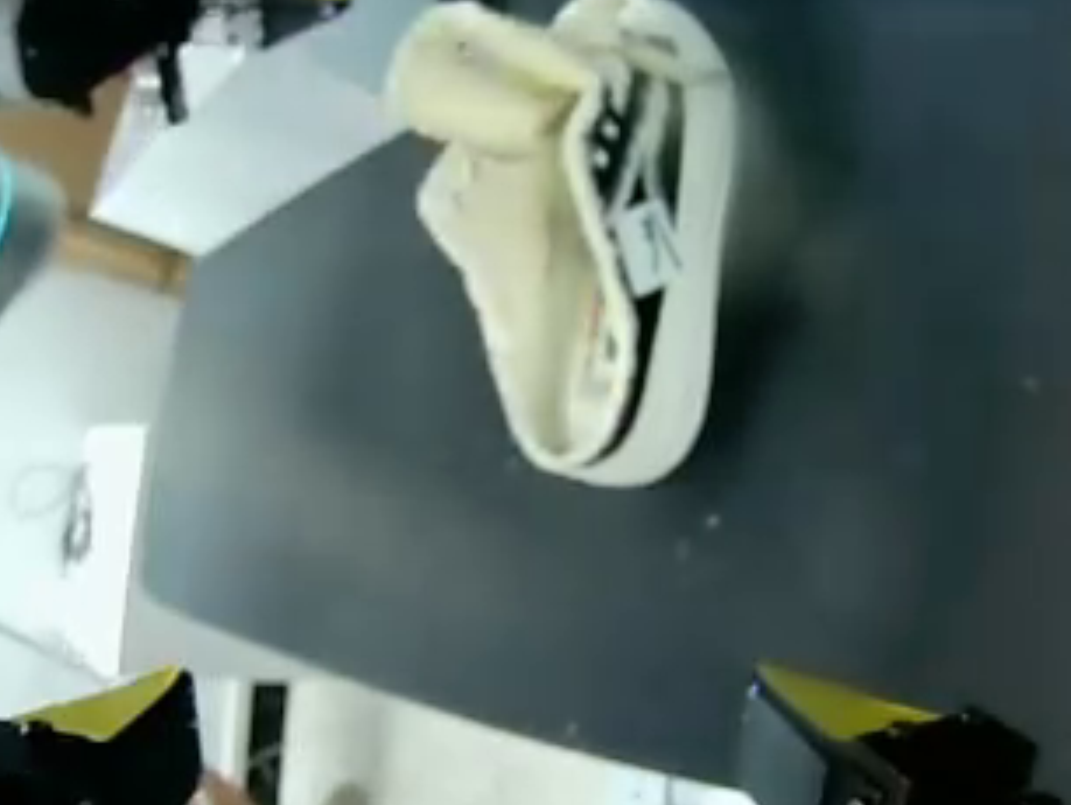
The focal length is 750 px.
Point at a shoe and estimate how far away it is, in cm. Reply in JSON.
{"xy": [579, 187], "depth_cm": 27.0}
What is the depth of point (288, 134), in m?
0.544
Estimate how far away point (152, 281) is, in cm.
146.2
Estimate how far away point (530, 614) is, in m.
0.357
